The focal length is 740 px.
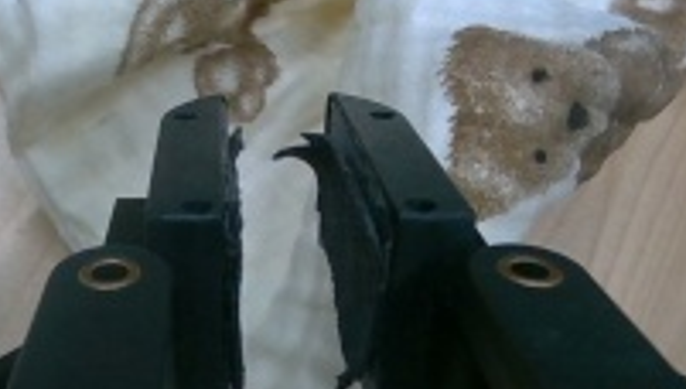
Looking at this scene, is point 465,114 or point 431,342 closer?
point 431,342

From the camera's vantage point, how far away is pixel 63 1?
114 mm

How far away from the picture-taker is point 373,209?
82 mm

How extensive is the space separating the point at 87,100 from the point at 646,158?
0.468ft

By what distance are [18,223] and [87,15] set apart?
5.0cm

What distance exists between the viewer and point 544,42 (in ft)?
0.453

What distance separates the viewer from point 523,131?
0.436 feet

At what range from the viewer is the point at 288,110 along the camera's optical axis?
15.0 centimetres

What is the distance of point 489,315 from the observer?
2.74 inches

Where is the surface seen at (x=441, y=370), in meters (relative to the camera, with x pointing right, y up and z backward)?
(0.010, -0.018, -0.080)

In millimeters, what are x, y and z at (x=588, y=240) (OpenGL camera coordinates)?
(56, -11, -184)

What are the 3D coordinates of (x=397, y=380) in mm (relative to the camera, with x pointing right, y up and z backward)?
(5, -20, -81)

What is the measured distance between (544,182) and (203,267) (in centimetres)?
7.7

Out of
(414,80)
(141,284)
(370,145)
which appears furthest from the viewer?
(414,80)

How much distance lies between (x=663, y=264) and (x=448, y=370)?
12.6 cm

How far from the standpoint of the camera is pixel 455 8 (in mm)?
135

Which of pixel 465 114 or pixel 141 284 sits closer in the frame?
pixel 141 284

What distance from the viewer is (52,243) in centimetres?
14.3

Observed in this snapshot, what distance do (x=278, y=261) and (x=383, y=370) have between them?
6.3 cm

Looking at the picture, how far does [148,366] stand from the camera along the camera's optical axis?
0.060 m

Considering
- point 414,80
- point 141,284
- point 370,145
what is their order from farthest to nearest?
1. point 414,80
2. point 370,145
3. point 141,284

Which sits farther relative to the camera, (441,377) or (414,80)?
(414,80)

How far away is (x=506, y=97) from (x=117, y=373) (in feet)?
0.306
